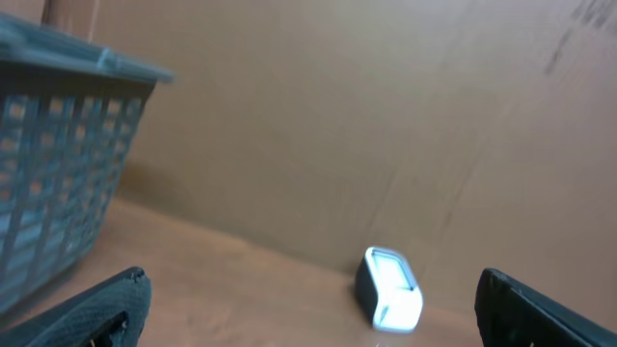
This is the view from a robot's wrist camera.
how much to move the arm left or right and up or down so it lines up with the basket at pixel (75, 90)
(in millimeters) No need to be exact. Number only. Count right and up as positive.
[-175, 27]
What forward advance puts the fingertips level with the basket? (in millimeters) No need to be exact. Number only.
165
